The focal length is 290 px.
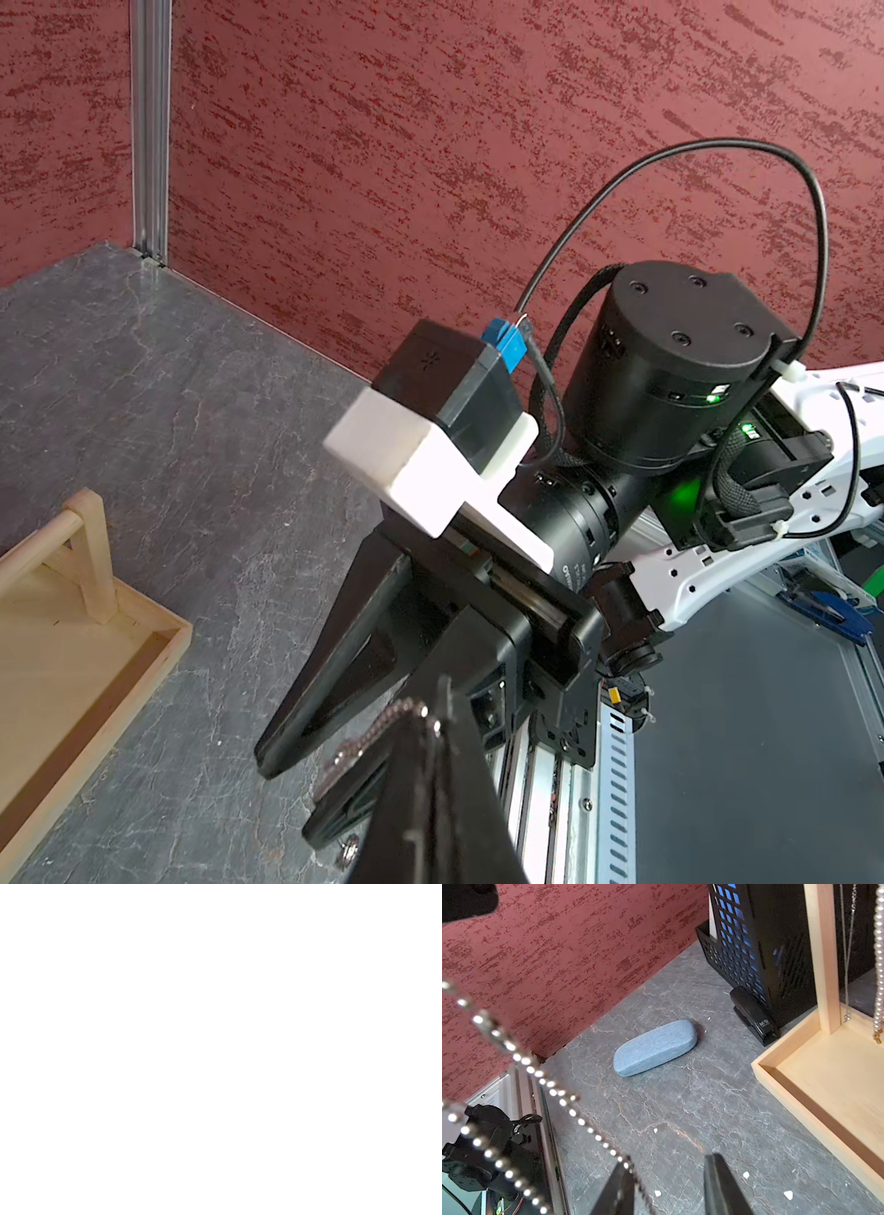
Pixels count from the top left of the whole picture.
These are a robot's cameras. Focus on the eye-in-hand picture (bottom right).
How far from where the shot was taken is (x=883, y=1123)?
0.328m

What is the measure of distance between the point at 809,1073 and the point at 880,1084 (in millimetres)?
77

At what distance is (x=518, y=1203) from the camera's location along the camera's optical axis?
45.5 cm

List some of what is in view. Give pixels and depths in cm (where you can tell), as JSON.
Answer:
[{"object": "thin chain", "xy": [846, 940]}, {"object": "black stapler", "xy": [752, 1019], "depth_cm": 44.2}, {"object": "black mesh file rack", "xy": [750, 936]}, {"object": "pearl necklace", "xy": [881, 948]}]

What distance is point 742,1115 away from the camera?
0.406 metres

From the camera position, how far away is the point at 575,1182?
1.513 ft

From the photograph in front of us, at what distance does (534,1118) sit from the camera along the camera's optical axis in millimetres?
550

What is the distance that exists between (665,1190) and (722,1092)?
145 millimetres

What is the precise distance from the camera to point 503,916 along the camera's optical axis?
1.829 feet

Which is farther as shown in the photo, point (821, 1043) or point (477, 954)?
point (477, 954)

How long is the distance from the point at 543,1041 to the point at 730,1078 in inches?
19.87

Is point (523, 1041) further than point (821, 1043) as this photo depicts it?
Yes

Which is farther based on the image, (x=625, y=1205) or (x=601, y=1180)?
(x=601, y=1180)

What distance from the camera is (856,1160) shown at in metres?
0.293

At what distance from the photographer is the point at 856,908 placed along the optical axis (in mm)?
362

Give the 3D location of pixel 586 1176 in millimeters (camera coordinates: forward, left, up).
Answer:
(459, 114, -173)

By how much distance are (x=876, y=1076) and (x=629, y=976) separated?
1.884ft

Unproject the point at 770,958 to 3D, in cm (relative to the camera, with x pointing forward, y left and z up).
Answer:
(36.4, -14.2, 11.3)
